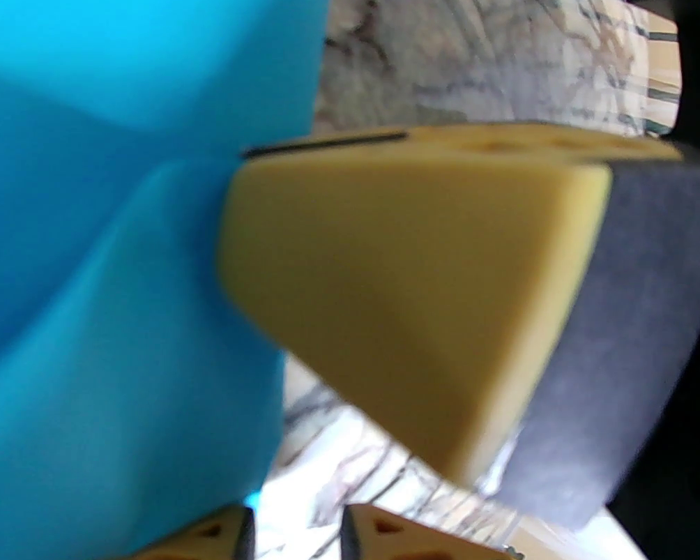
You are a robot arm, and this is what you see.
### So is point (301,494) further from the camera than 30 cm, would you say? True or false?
false

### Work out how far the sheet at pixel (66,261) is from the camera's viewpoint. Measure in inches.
1.8 in

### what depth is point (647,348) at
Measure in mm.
41 mm

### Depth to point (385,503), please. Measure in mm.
146 mm

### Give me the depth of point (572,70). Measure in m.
0.166 m

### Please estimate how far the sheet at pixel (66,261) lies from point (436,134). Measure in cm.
4.5 cm

